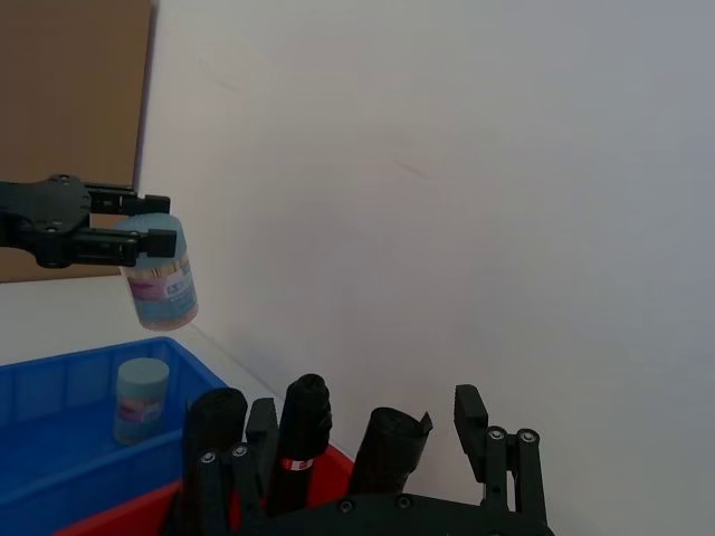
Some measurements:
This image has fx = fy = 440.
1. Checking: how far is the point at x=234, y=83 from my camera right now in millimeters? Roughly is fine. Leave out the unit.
635
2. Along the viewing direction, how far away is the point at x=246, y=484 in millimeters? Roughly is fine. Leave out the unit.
128
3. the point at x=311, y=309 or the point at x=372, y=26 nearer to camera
point at x=372, y=26
